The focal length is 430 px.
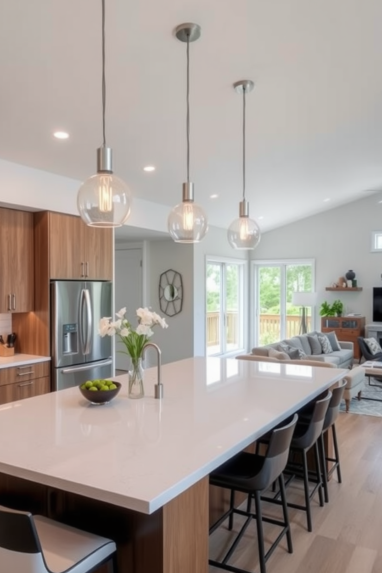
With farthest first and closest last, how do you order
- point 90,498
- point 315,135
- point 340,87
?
point 315,135 > point 340,87 > point 90,498

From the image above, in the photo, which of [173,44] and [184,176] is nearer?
[173,44]

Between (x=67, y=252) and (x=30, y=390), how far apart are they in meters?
1.45

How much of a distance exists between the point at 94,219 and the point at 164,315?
5843 mm

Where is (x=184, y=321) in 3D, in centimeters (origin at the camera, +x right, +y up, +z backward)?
(-11, -61, -756)

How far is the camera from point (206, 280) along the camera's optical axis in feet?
25.6

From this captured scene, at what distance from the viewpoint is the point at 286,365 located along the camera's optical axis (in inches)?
146

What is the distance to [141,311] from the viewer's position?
8.29 feet

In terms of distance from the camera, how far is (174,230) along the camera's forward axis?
9.03ft

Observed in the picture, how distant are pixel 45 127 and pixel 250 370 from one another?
2.63m

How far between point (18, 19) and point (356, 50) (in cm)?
235

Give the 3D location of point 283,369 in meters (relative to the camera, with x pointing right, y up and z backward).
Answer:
(0.75, -0.68, -3.50)

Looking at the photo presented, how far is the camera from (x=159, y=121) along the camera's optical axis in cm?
384

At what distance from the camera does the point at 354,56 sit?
3267 millimetres

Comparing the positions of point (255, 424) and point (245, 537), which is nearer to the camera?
point (255, 424)

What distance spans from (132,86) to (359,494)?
351 centimetres

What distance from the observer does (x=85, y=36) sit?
2.56m

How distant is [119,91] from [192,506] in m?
2.87

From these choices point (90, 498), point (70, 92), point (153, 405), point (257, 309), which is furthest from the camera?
point (257, 309)

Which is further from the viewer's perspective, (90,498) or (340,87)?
(340,87)

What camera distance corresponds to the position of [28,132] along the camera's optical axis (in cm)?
366

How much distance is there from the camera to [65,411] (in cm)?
227

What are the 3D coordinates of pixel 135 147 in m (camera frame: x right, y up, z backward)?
(-0.55, 1.40, -4.32)
